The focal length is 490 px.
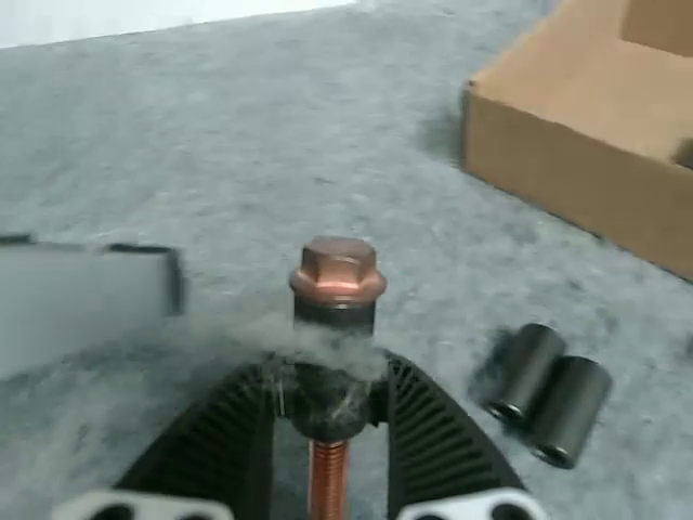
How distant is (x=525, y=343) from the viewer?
0.17 meters

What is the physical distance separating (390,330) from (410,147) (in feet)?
0.38

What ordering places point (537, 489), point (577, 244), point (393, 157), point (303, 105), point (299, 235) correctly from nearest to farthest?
point (537, 489) → point (577, 244) → point (299, 235) → point (393, 157) → point (303, 105)

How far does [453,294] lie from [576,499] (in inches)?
3.39

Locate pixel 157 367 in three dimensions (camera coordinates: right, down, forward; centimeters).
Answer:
(-8.5, 4.5, 20.7)

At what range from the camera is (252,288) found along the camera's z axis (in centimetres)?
22.5

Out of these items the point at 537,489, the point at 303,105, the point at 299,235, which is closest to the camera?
the point at 537,489

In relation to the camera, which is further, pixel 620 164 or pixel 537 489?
pixel 620 164

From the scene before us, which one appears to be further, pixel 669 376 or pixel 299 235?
pixel 299 235

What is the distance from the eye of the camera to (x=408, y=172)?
25.7cm

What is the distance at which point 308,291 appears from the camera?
0.307 feet

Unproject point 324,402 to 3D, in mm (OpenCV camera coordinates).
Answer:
(-7, 30, 103)

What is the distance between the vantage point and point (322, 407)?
0.10 meters

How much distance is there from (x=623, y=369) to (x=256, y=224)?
175mm

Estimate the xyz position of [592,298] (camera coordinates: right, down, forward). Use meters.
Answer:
(0.093, 0.015, 0.196)

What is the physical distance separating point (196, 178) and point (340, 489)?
0.703 ft

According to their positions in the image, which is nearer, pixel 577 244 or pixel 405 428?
pixel 405 428

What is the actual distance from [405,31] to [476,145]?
0.16 m

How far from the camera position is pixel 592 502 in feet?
0.50

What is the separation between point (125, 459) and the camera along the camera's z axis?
185 mm

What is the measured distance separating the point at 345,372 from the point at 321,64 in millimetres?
286

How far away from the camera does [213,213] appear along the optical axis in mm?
261

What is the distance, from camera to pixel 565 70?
0.891ft
